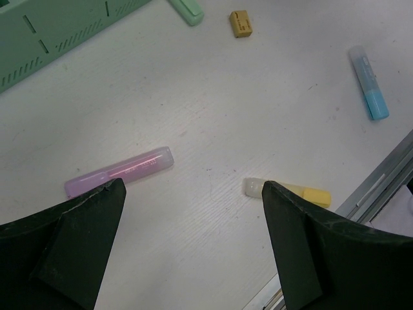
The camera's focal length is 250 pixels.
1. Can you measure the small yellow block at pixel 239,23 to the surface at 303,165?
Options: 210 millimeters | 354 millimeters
210 millimeters
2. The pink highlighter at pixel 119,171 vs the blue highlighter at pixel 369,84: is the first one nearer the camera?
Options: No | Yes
Yes
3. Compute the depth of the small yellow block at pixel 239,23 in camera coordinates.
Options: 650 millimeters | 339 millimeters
339 millimeters
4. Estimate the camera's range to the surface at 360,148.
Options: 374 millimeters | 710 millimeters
374 millimeters
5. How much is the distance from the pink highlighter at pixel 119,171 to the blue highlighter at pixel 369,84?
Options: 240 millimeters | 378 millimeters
378 millimeters
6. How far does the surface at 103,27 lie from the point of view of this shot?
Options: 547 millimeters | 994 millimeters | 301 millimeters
301 millimeters
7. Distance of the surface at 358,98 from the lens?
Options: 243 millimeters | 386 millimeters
386 millimeters
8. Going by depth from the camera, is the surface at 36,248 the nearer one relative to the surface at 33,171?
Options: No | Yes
Yes
